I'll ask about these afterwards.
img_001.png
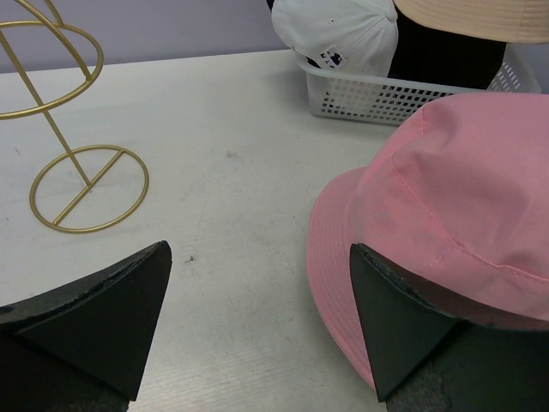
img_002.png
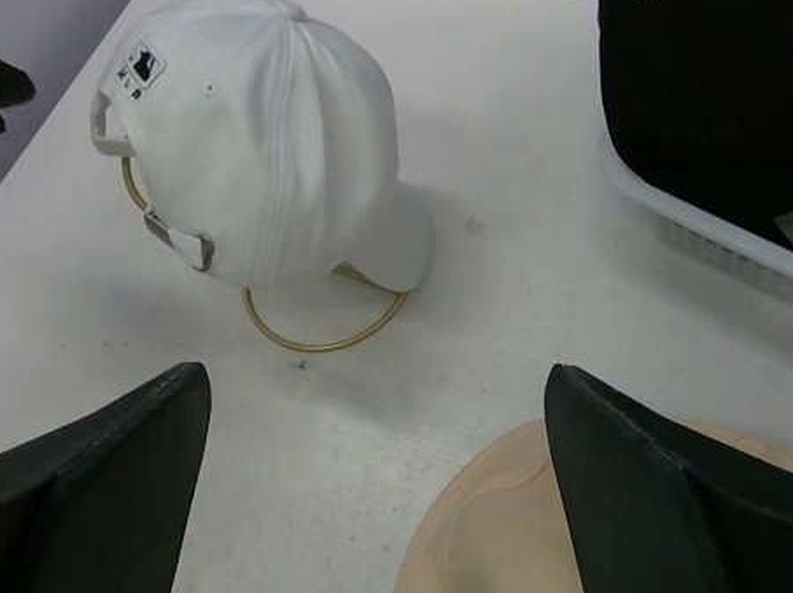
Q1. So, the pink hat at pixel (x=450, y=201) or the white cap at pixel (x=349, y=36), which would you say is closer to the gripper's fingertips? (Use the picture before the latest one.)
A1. the pink hat

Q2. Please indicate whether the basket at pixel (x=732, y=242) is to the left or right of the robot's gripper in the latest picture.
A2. right

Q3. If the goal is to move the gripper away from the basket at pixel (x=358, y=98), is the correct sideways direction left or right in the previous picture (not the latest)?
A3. left

